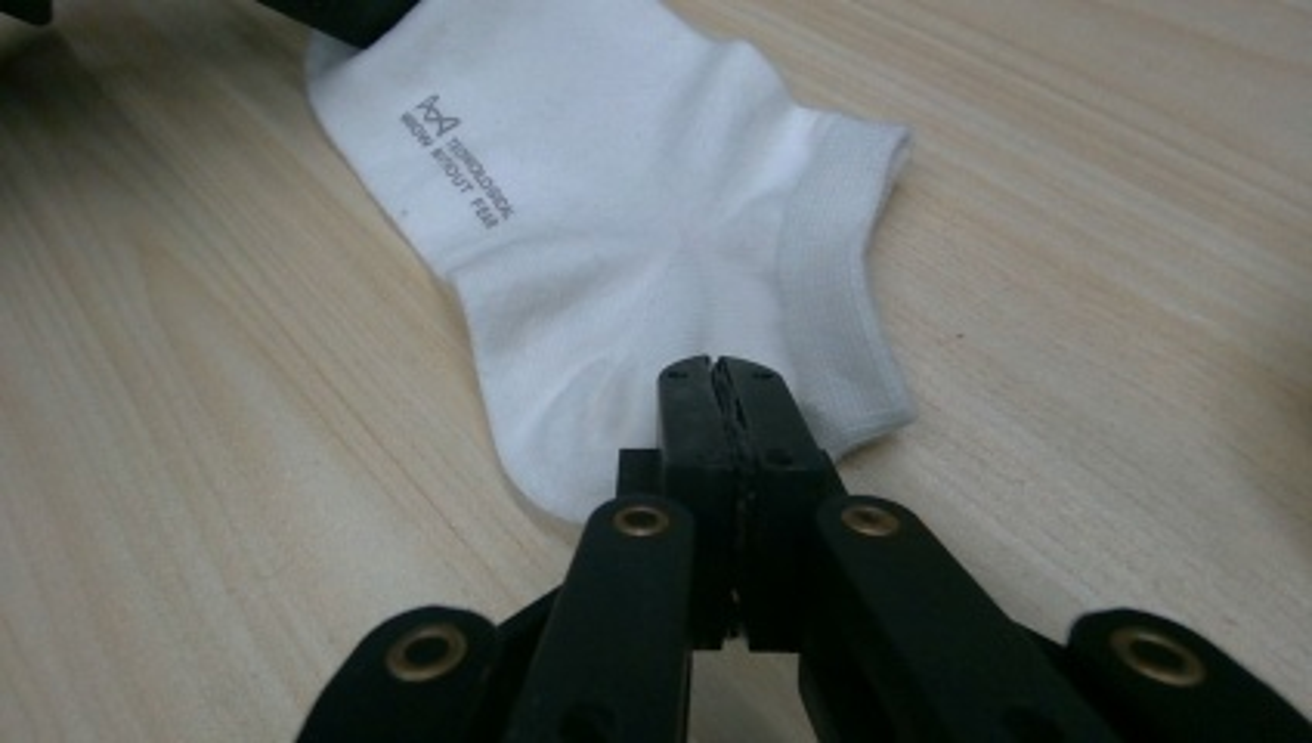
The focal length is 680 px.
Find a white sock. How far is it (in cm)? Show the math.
Location: (635, 205)
Opposite edges: (440, 275), (897, 164)
Span in pixels = sqrt((897 - 440)**2 + (275 - 164)**2) = 470 px
Actual span ~ 8.8 cm
Depth = focal length * actual span / span in pixels = 680 * 8.8 / 470 = 12.7 cm
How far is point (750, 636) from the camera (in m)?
0.08
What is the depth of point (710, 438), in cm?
7.9
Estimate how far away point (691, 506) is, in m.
0.08
